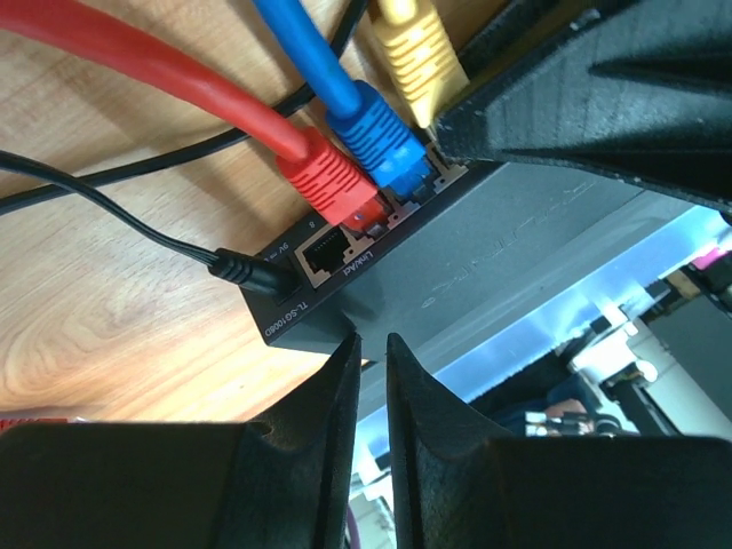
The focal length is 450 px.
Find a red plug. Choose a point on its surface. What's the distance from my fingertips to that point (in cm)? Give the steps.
Where the fingertips would meet: at (370, 339), depth ≈ 14.9 cm
Red plug: at (326, 177), depth ≈ 9.3 cm
Ahead = object depth - fingertip depth = 9.3 - 14.9 = -5.6 cm
Right of the fingertips ≈ -0.9 cm
Down from the fingertips ≈ -4.1 cm
Total distance = √(ahead² + right² + down²) = √((-5.6)² + (-0.9)² + (-4.1)²) = 7.0 cm
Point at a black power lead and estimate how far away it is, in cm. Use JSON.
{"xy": [18, 200], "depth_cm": 7.7}
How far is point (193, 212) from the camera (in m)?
0.103
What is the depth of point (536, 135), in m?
0.087
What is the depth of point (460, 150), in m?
0.098
